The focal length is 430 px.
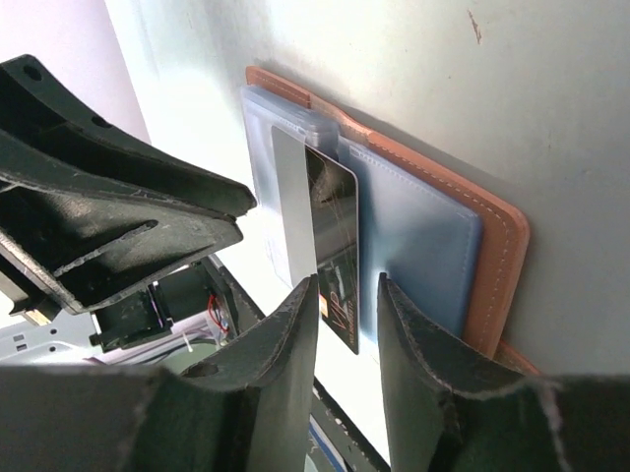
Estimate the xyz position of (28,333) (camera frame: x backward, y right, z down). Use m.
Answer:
(-0.466, -0.297, 0.102)

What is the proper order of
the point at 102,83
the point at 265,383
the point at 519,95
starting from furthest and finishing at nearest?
the point at 102,83, the point at 519,95, the point at 265,383

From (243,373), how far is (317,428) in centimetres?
29.4

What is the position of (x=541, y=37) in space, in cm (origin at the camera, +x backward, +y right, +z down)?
(-7.4, 4.2, -3.6)

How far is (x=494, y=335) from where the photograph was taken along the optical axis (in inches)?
4.17

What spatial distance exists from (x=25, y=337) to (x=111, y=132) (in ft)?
1.18

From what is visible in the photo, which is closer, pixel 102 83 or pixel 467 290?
pixel 467 290

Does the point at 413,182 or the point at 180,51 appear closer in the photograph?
the point at 413,182

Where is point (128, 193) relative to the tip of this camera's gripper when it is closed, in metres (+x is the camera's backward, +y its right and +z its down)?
(-0.031, -0.088, -0.035)

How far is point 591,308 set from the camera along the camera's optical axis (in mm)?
82

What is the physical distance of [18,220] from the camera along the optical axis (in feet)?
0.59

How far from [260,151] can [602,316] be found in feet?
0.47

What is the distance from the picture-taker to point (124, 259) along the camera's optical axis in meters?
0.20

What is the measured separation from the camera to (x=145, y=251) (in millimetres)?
198

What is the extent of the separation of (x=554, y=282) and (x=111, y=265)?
186 millimetres

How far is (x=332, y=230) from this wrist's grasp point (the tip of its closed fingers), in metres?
0.02

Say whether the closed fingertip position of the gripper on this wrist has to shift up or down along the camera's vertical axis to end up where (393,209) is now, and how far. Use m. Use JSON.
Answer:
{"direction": "up", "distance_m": 0.025}

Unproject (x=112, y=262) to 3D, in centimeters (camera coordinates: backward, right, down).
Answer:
(-20.3, -9.2, 1.2)

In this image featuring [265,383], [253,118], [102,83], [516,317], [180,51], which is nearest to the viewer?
[265,383]

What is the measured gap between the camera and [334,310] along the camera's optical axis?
6.87 inches

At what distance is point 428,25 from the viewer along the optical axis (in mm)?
98

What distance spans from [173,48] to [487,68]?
1.070 ft

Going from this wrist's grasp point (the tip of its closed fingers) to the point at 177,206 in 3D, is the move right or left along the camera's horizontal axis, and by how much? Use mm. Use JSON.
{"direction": "left", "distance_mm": 69}

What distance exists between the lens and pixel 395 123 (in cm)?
12.2

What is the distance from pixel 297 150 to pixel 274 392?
0.11m

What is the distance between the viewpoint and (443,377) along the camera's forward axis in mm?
66

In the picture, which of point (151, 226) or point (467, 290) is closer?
point (467, 290)
